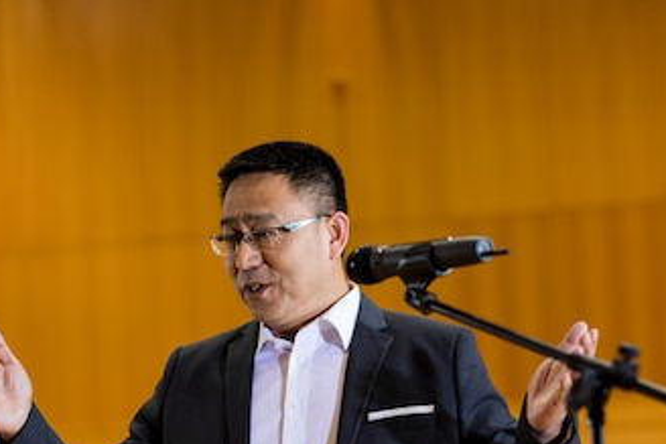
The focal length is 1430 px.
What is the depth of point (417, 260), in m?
1.43
